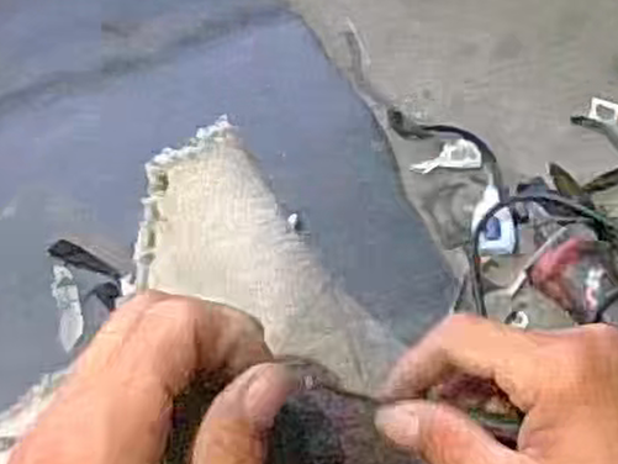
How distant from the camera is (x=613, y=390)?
11.56 inches

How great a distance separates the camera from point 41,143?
971mm

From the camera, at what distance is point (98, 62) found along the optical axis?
3.268 ft

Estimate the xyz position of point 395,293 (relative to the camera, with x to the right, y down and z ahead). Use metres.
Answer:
(0.088, 0.059, 0.893)

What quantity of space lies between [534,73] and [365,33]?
19.5 cm

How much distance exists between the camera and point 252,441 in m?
0.29

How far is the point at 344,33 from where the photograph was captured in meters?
1.00

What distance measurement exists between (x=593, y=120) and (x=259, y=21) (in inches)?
15.05

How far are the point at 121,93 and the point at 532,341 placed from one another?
0.76 meters

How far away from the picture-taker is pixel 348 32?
39.59 inches

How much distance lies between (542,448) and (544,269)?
1.794 feet

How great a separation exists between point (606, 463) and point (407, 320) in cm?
60.2

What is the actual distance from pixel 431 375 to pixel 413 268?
56.8cm

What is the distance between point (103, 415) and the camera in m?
0.27

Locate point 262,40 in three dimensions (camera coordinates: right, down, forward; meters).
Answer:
(-0.047, -0.210, 0.993)

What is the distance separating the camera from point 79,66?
39.21 inches

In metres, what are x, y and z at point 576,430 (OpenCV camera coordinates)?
(0.088, 0.064, 0.289)

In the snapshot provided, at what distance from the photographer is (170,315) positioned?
28.5 cm
